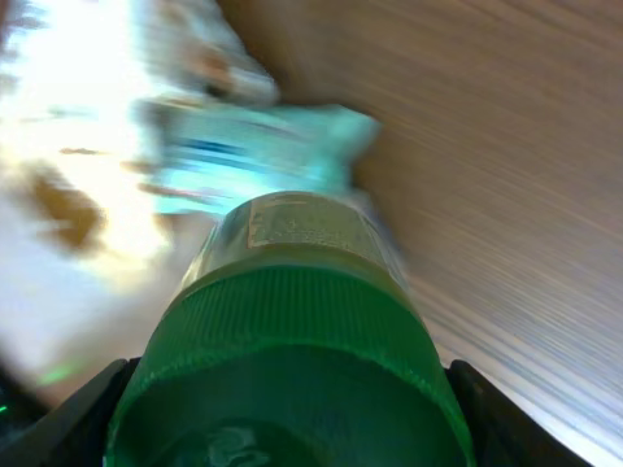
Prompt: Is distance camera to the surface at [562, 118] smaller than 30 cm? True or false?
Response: True.

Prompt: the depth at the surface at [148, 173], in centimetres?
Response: Approx. 25.5 cm.

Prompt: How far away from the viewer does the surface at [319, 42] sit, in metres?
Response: Approx. 0.227 m.

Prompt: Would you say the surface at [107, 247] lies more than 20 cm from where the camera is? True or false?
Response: True.

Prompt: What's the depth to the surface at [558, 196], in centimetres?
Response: Approx. 20.2 cm.

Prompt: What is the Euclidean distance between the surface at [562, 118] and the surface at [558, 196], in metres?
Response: Approx. 0.035 m.

